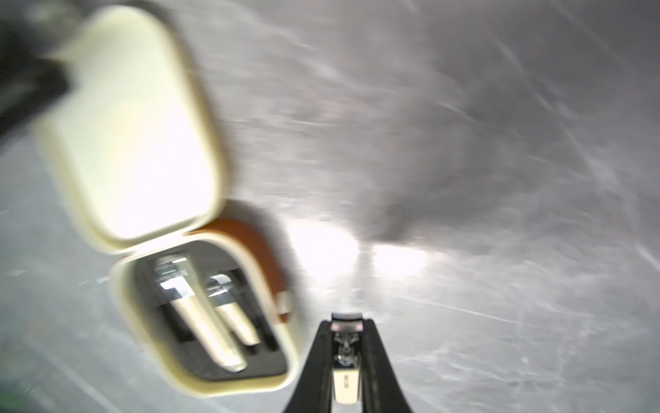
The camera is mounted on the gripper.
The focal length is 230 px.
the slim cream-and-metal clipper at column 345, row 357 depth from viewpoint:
84 mm.
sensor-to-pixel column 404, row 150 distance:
113 mm.
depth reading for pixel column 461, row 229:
119 mm.
